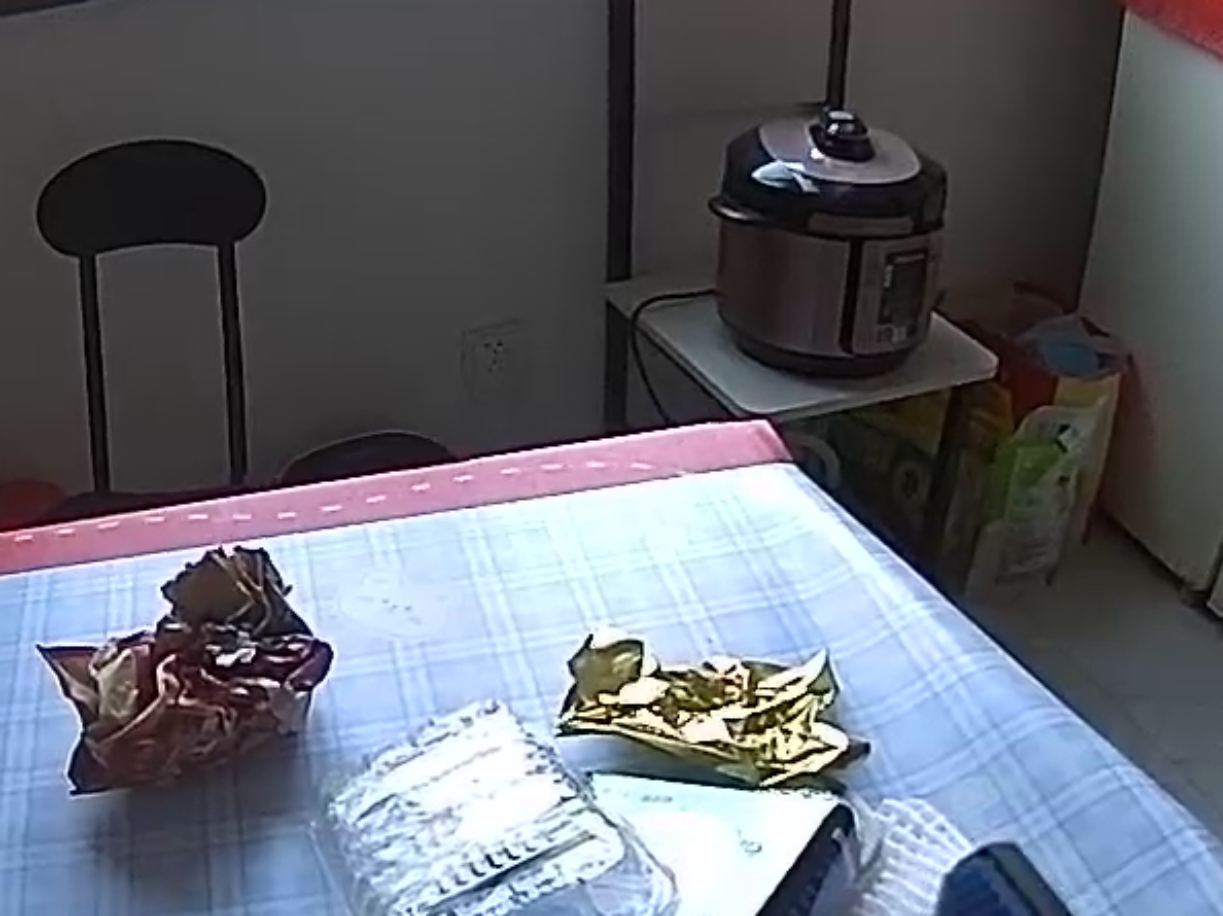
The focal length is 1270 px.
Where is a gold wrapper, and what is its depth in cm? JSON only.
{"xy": [711, 717], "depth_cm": 56.7}
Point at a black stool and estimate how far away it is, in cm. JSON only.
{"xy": [151, 200], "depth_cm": 126.4}
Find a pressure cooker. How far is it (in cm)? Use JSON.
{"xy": [834, 233], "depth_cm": 133.0}
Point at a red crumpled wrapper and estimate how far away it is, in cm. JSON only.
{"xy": [196, 686], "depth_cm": 57.8}
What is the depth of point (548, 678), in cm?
63.7
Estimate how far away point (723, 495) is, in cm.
75.6
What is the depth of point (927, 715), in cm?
58.2
